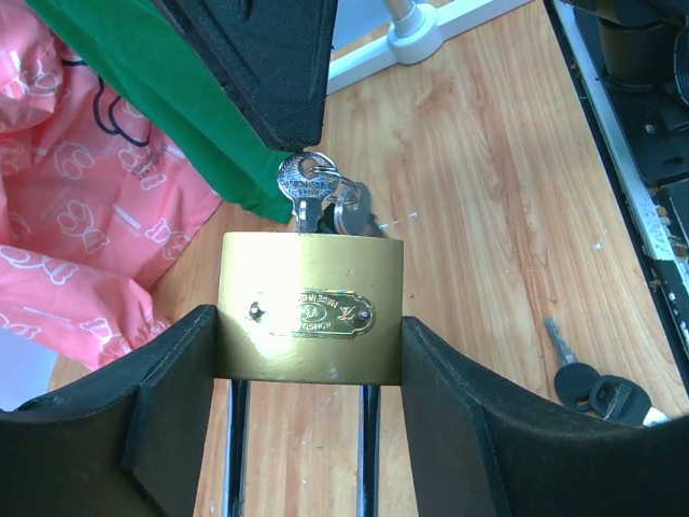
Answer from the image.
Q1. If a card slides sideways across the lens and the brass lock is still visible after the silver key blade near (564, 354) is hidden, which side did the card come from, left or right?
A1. right

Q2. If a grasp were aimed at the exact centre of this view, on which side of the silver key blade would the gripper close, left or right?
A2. left

